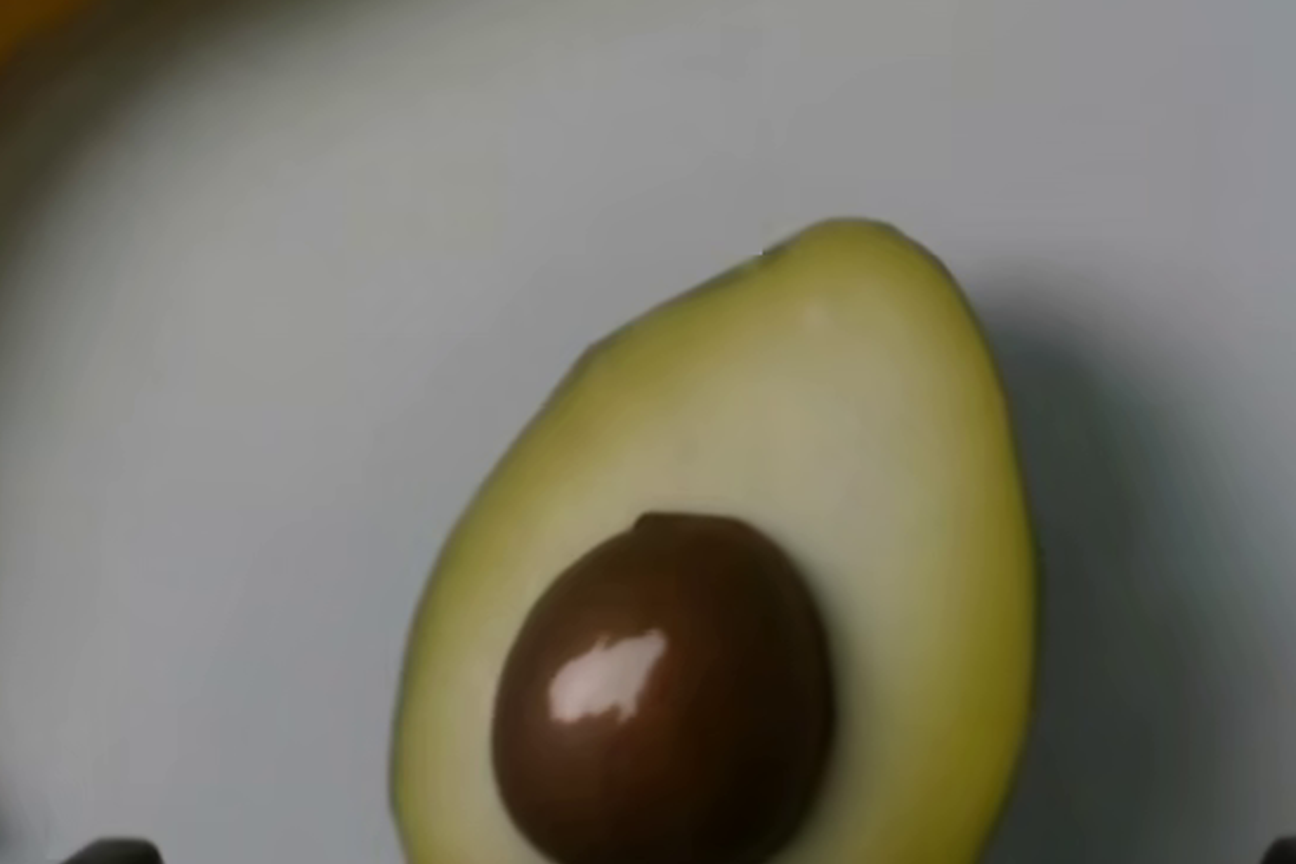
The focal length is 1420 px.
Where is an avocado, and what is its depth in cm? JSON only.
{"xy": [718, 664], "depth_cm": 13.1}
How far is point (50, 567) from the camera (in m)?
0.199
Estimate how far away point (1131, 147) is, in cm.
16.4
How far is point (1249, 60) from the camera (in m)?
0.160
